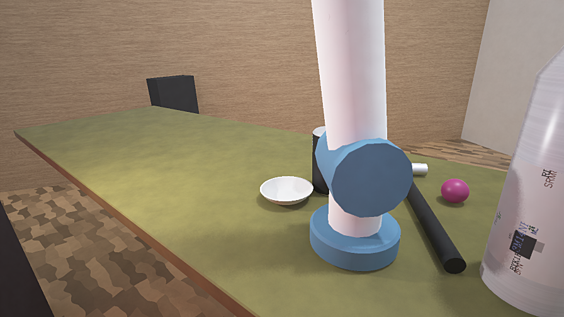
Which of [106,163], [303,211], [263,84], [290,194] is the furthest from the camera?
[263,84]

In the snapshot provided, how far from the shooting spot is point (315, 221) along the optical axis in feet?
1.28

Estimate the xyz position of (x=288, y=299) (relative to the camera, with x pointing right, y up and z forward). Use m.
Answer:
(0.007, -0.159, 0.311)

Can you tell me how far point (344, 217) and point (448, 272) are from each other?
0.14 metres

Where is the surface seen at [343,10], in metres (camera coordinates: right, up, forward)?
(0.058, 0.139, 0.259)

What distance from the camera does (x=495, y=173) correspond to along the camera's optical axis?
0.59m

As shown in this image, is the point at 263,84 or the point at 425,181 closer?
the point at 425,181

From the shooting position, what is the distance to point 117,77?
2.31 m

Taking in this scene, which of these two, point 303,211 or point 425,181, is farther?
point 425,181

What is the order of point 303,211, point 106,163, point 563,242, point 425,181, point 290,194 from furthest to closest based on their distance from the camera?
point 106,163 > point 425,181 > point 290,194 > point 303,211 > point 563,242

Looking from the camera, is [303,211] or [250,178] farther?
[250,178]

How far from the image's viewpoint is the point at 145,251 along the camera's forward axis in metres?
1.62

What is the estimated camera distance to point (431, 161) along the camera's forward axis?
2.176 feet

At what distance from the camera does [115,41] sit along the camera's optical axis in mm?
2222

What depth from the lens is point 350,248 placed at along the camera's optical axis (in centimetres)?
33.6

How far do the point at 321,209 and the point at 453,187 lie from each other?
0.775ft

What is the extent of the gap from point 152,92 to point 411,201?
2026mm

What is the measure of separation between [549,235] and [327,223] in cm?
22.5

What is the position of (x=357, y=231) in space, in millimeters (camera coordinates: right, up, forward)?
(95, -92, 350)

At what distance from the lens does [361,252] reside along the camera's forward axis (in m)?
0.33

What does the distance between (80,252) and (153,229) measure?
1.61 m

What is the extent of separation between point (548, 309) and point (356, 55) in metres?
0.32

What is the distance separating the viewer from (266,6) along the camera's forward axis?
237.8cm
